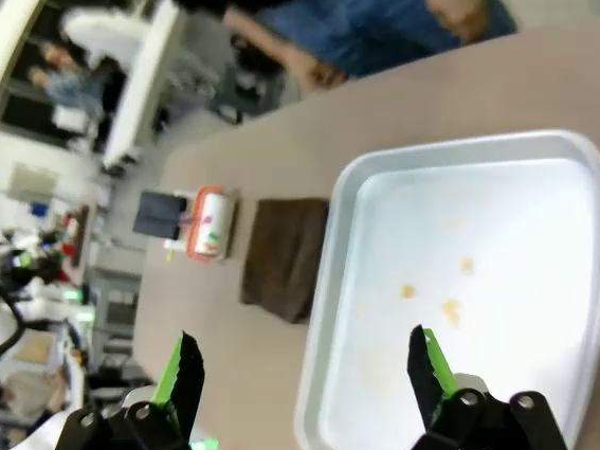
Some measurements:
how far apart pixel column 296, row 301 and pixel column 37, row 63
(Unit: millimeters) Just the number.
5523
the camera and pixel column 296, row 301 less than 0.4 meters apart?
no
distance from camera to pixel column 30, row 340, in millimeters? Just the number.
2421
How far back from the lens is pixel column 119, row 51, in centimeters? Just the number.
267.0
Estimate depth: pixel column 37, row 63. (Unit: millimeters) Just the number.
4048
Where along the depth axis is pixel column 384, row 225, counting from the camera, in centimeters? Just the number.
41.6
